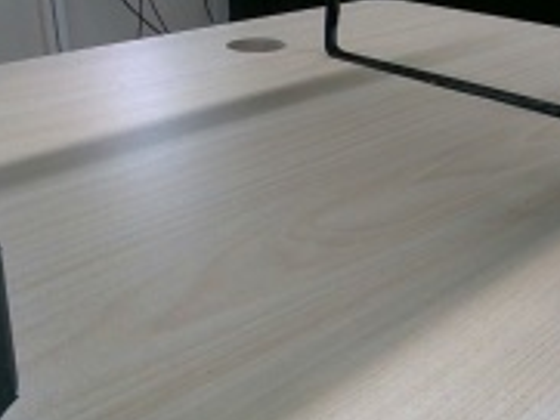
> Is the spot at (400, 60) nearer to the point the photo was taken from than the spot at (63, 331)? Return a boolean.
false
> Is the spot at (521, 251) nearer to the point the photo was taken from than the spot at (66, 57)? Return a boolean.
true
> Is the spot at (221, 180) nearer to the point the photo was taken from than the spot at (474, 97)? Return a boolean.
true
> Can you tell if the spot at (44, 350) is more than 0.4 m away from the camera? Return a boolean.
false
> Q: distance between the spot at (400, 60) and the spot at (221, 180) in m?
about 0.248 m
